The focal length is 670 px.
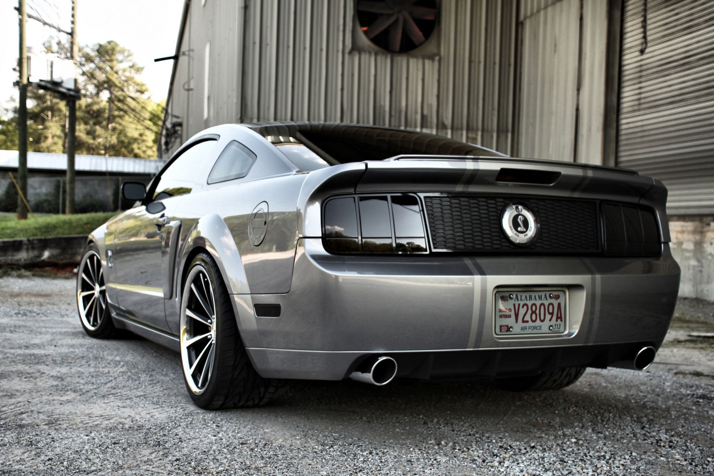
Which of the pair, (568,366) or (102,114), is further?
(102,114)

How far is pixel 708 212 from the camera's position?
7.41 metres

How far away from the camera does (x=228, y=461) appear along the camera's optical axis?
227 cm

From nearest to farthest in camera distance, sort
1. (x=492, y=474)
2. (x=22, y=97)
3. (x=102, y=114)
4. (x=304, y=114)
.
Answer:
(x=492, y=474) → (x=304, y=114) → (x=22, y=97) → (x=102, y=114)

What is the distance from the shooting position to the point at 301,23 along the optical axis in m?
10.7

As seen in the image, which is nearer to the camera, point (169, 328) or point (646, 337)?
point (646, 337)

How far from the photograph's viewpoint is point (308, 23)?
10.7 metres

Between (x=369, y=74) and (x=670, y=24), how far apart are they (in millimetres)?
4630

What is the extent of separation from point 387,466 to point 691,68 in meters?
7.34

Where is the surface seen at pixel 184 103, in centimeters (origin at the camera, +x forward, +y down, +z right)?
(2169, -436, -561)

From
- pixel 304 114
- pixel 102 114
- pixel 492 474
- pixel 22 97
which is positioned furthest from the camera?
pixel 102 114

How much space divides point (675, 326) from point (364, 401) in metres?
4.08

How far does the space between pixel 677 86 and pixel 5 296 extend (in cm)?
830

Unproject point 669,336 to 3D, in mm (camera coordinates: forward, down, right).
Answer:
(5508, 811, 2573)

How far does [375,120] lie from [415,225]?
8949 mm

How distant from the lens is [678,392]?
3.53 m

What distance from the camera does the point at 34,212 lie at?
2723 centimetres

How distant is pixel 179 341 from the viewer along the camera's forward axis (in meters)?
3.29

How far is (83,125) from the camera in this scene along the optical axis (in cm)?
6034

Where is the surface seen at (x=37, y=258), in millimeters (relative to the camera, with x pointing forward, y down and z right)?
(10953, 338, -5239)

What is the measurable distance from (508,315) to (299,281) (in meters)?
0.77

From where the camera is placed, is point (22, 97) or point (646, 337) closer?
point (646, 337)

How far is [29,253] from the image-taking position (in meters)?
10.9
